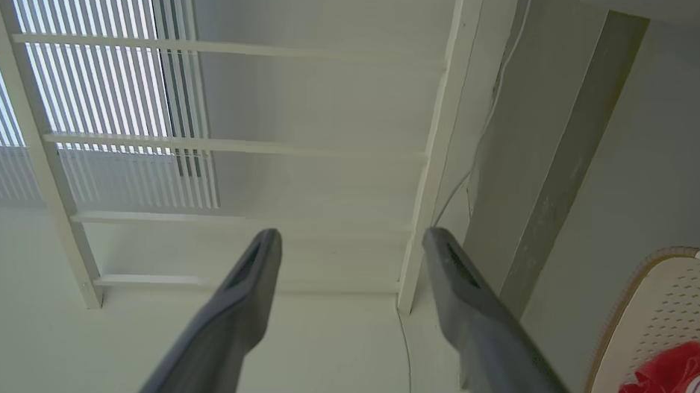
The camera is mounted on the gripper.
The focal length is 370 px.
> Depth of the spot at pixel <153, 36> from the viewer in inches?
28.8 inches.
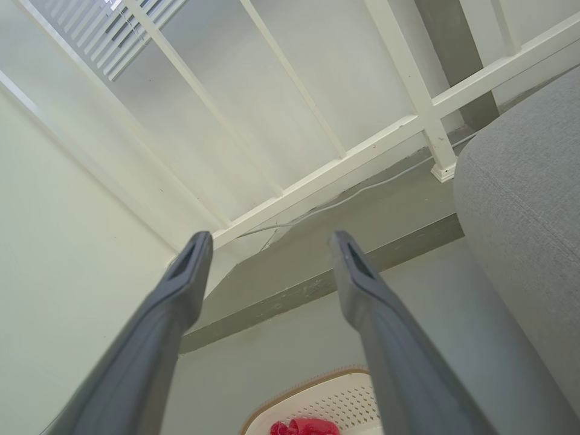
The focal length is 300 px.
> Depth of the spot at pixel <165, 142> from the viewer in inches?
38.9 inches.
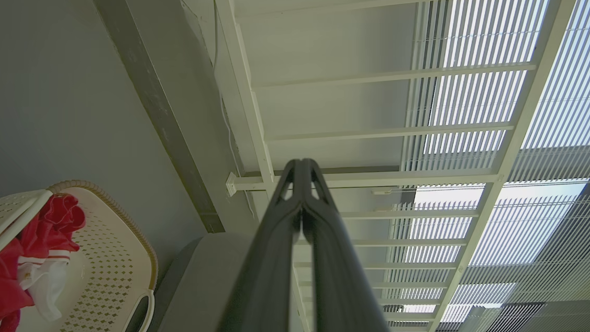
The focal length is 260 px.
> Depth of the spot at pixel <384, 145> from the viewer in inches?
44.6 inches.
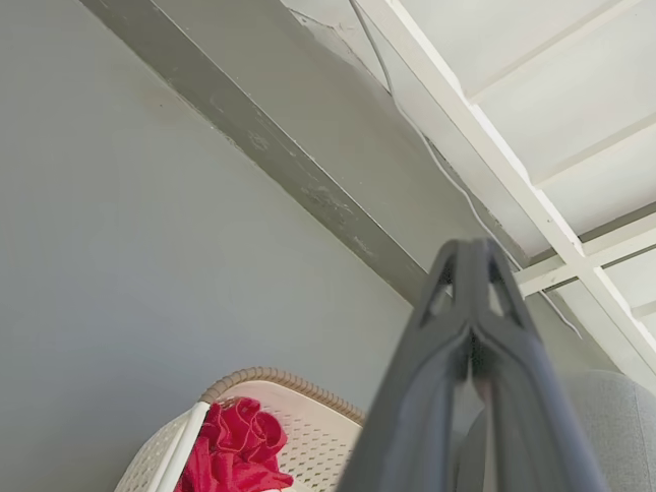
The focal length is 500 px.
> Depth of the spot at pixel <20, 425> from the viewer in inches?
18.0 inches.
